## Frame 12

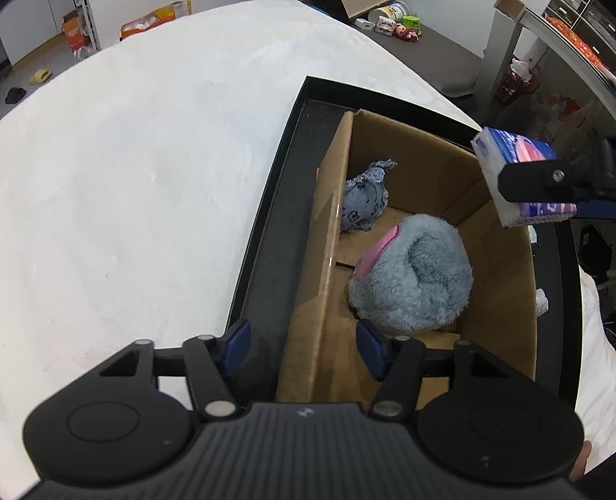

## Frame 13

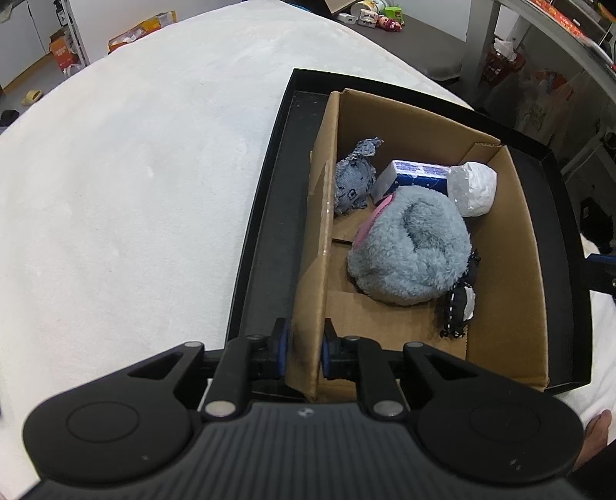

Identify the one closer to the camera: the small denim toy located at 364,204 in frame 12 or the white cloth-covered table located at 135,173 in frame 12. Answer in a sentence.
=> Looking at the small denim toy located at 364,204 in frame 12 and the white cloth-covered table located at 135,173 in frame 12, what sits nearer the lens is the small denim toy.
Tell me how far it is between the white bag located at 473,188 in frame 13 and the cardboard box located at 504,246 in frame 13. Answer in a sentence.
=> As the crow flies, the white bag located at 473,188 in frame 13 to the cardboard box located at 504,246 in frame 13 is 2.0 inches.
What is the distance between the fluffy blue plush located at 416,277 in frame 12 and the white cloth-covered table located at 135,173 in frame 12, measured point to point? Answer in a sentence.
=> Between the fluffy blue plush located at 416,277 in frame 12 and the white cloth-covered table located at 135,173 in frame 12, the distance is 10.9 inches.
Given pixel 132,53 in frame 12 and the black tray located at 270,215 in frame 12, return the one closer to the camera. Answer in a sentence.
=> Of pixel 132,53 in frame 12 and the black tray located at 270,215 in frame 12, the one in front from the camera's view is the black tray located at 270,215 in frame 12.
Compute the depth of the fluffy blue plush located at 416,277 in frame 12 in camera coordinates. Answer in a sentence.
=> In camera coordinates, the fluffy blue plush located at 416,277 in frame 12 has a depth of 7.2 inches.
